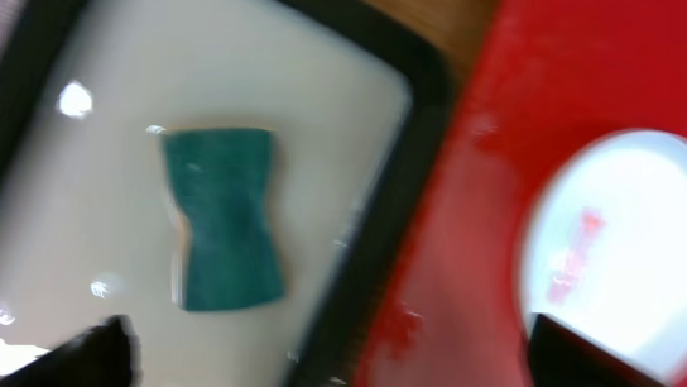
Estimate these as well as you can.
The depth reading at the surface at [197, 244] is 0.198 metres.
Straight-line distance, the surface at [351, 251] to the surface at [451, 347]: 0.099 metres.
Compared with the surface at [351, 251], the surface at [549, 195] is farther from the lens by 0.044 metres.
